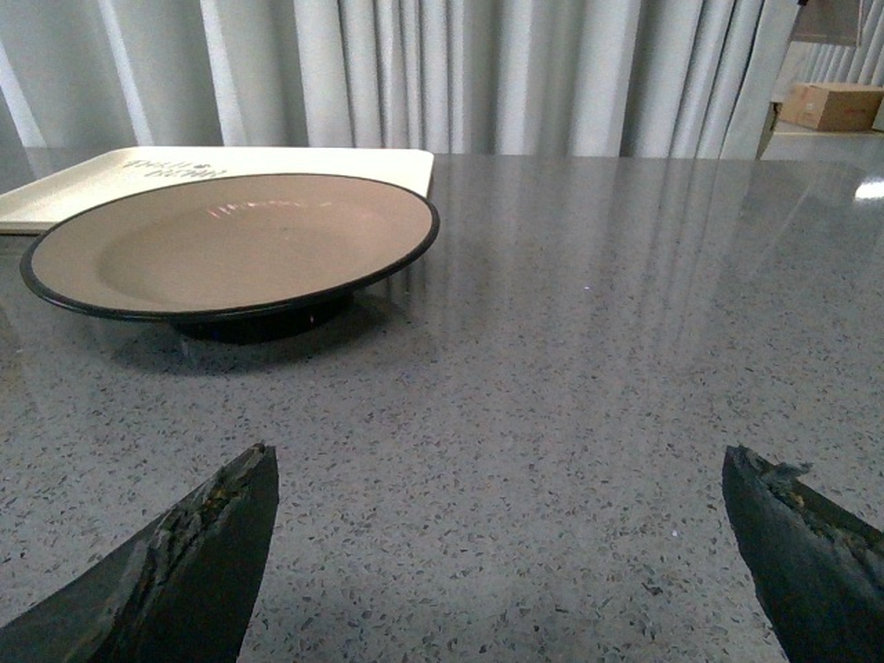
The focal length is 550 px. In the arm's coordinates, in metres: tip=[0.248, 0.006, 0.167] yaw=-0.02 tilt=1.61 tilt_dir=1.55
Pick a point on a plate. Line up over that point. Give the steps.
Plate: pixel (228, 242)
Where the gripper would land: below the image
Error right in the image ~ -0.161 m
Error up in the image ~ 0.292 m
Image right, in the arm's axes = (cos(yaw), sin(yaw)) = (cos(-0.02), sin(-0.02)) = (1.000, -0.020)
Image up, in the arm's axes = (-sin(yaw), cos(yaw)) = (0.020, 1.000)
Move = error right * image right + error up * image up = -0.161 * (1.000, -0.020) + 0.292 * (0.020, 1.000) = (-0.155, 0.295) m
Target = tip + move = (0.248, 0.006) + (-0.155, 0.295) = (0.093, 0.301) m
Length of the move = sqrt((-0.155)**2 + 0.295**2) = 0.333 m
Lined up to begin with (within 0.02 m)? 0.333 >= 0.02, so no
